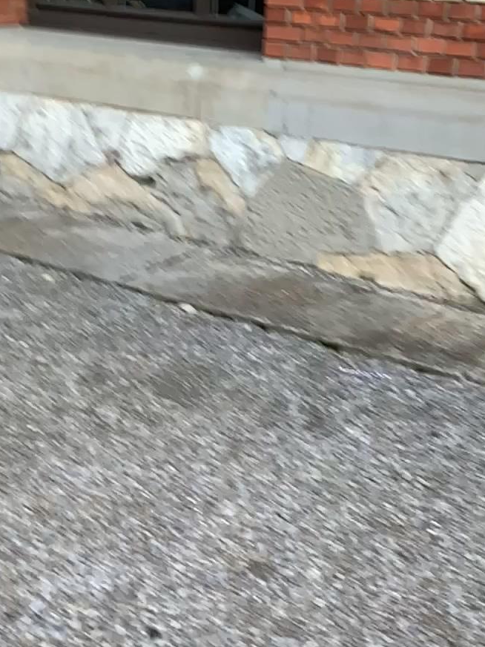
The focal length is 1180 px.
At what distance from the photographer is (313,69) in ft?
16.1

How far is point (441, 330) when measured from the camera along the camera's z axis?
4.34m

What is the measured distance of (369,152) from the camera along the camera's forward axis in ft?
15.7

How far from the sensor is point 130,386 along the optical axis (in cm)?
385

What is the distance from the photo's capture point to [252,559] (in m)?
2.91

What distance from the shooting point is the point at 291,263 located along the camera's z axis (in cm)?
495

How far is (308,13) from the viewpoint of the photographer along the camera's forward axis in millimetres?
4882

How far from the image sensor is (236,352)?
4.15m

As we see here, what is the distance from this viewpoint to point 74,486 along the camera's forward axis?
3206 millimetres
